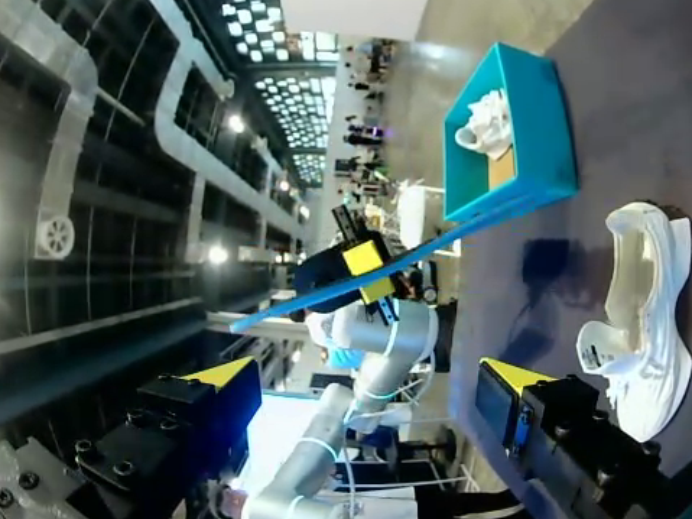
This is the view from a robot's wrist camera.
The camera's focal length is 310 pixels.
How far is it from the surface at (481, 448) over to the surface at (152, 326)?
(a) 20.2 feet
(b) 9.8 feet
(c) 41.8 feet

a

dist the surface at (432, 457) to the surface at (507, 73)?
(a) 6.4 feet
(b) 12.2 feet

b

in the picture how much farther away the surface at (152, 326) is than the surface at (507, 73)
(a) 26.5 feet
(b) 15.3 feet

b

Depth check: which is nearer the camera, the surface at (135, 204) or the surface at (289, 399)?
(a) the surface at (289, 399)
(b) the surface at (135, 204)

a

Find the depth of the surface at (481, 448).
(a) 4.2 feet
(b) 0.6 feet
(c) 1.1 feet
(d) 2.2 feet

d

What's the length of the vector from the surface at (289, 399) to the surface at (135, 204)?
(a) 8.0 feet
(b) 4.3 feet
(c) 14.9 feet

c

